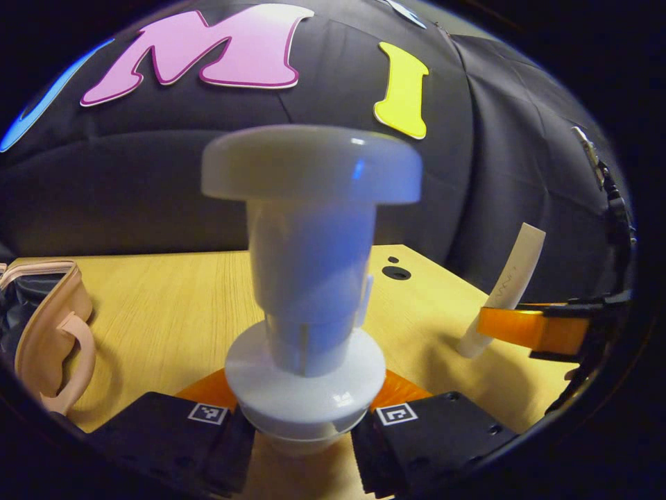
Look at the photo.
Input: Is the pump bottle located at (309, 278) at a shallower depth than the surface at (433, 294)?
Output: Yes
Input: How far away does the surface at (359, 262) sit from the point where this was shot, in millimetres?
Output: About 53 mm from the camera.
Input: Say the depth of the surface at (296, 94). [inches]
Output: About 10.9 in.
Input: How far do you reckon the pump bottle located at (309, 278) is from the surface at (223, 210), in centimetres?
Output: approx 34.7 cm
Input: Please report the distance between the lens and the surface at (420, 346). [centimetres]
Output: 24.8 cm from the camera.
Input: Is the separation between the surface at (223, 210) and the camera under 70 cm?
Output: Yes
